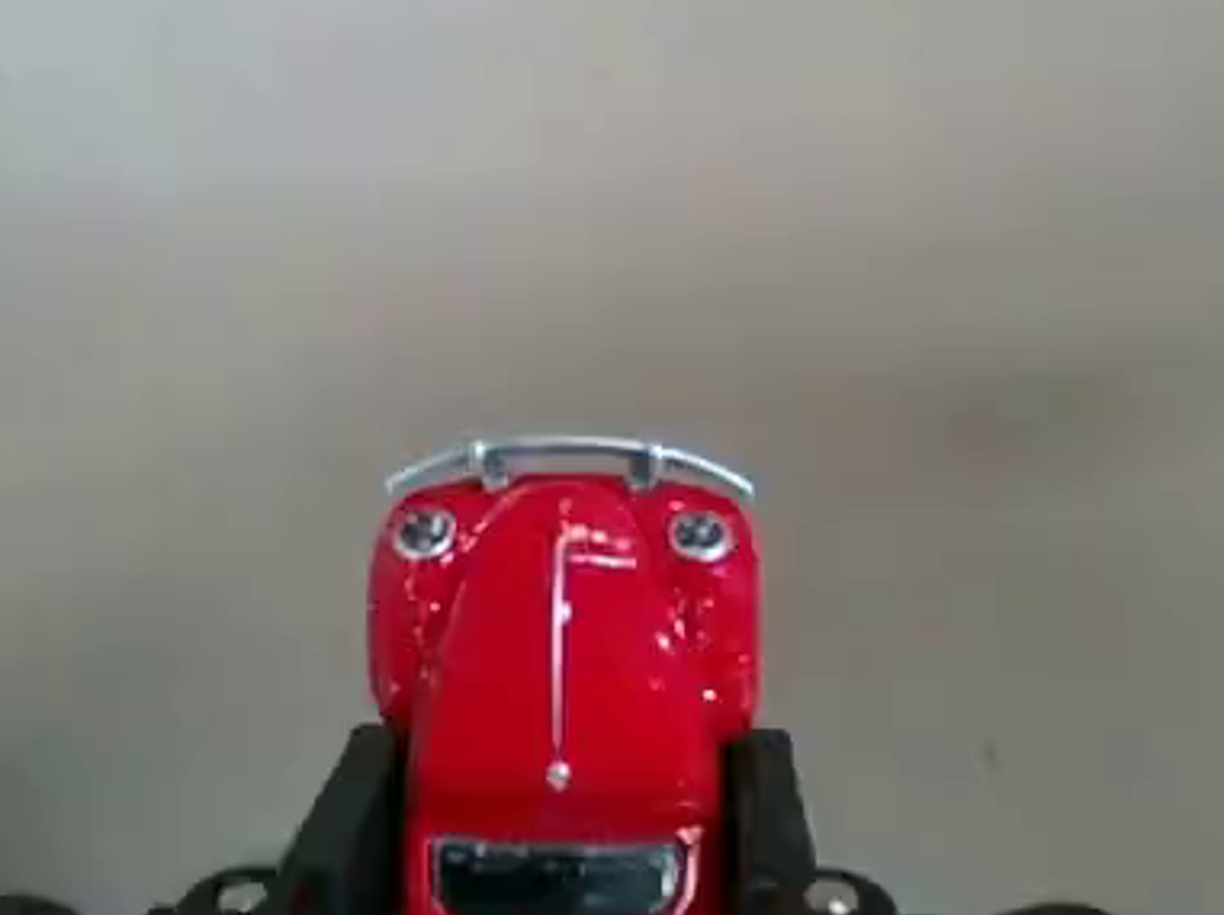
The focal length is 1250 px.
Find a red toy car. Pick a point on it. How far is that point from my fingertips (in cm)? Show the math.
Where the fingertips would meet: pixel (575, 791), depth ~ 15.6 cm
Red toy car: pixel (560, 643), depth ~ 13.7 cm
Forward = object depth - fingertip depth = 13.7 - 15.6 = -1.9 cm
Right of the fingertips ~ -0.1 cm
Down from the fingertips ~ -2.2 cm
Straight-line distance = sqrt(forward**2 + right**2 + down**2) = sqrt((-1.9)**2 + (-0.1)**2 + (-2.2)**2) = 2.9 cm
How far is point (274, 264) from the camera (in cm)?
30.4
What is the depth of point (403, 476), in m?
0.16
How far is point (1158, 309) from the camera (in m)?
0.32
